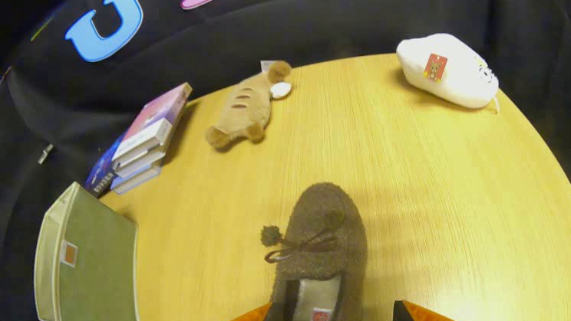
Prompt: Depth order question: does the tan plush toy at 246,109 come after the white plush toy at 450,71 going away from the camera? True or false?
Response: True.

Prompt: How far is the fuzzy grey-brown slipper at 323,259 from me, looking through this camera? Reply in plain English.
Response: Measured from the camera, the fuzzy grey-brown slipper at 323,259 is 0.193 m away.

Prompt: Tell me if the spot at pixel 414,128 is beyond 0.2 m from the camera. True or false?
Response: True.

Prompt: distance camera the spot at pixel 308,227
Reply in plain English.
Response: From the lens, the spot at pixel 308,227 is about 0.228 m away.

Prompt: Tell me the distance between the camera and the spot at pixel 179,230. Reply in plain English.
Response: Relative to the camera, the spot at pixel 179,230 sits at a depth of 0.392 m.

